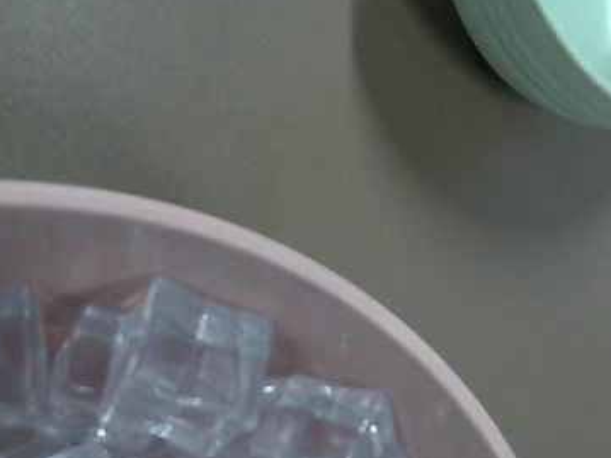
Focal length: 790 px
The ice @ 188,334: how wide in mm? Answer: 30 millimeters
